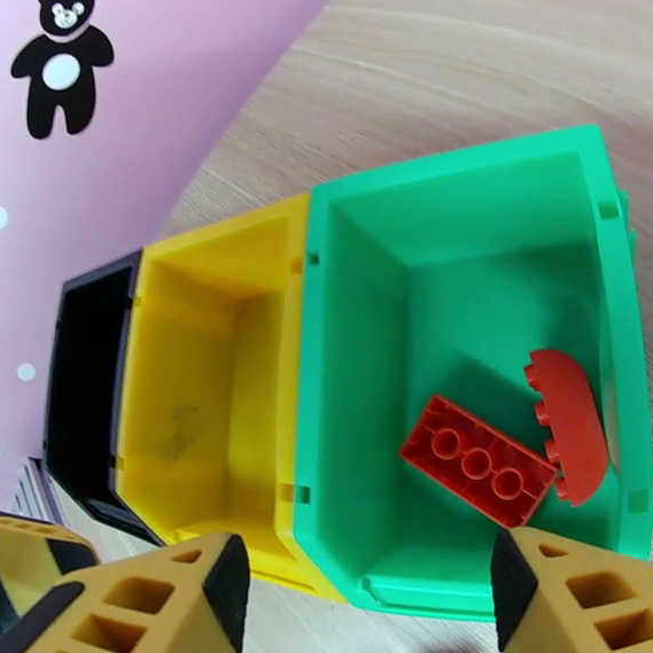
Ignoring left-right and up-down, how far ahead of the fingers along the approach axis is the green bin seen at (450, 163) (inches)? 4.8 in
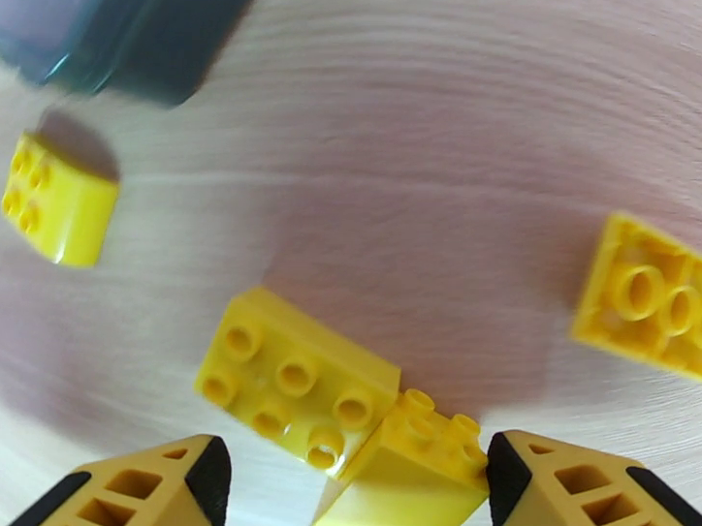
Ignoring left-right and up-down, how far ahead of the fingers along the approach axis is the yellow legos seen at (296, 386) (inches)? 0.5 in
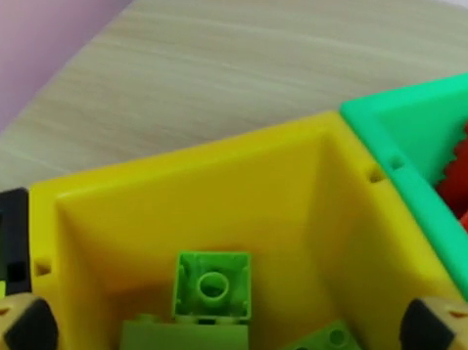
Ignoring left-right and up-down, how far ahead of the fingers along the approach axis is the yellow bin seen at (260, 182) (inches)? 2.8 in
